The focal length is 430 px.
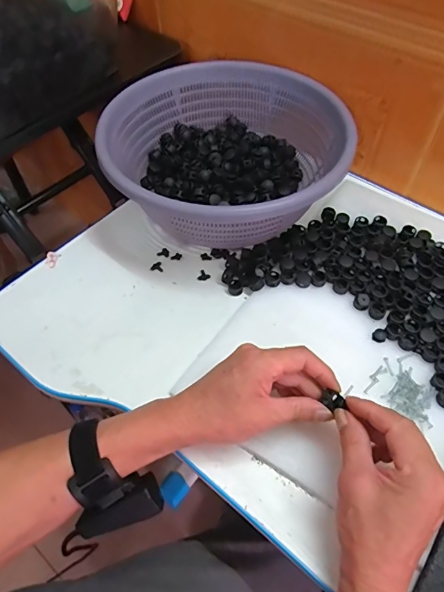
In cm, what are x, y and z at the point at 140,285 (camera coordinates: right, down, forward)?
(-9.6, -1.2, 50.3)

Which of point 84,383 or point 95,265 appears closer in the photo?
point 84,383

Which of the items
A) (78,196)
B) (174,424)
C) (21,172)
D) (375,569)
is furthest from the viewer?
(78,196)

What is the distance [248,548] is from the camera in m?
0.43

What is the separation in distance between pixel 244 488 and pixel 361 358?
17.0 cm

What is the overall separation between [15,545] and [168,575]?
0.17m

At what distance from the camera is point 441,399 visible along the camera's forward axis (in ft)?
1.31

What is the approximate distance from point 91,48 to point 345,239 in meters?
0.40

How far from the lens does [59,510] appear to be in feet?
1.08

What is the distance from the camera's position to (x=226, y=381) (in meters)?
0.35

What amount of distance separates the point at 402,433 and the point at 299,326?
169mm

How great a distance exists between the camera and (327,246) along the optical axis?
0.50 m

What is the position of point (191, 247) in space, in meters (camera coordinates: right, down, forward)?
(-0.038, -0.061, 0.537)

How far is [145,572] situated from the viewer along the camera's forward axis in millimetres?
423

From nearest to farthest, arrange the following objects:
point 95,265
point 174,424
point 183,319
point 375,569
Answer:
point 375,569 < point 174,424 < point 183,319 < point 95,265

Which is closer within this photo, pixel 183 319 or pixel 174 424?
pixel 174 424

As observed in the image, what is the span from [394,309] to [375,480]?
206 mm

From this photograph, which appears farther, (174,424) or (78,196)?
(78,196)

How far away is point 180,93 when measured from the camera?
587 mm

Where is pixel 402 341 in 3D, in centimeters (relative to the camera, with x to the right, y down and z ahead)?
(18.2, 4.6, 43.3)

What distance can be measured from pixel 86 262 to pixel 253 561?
0.38 meters

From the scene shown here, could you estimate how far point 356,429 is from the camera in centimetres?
33.3

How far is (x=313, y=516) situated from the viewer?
358mm
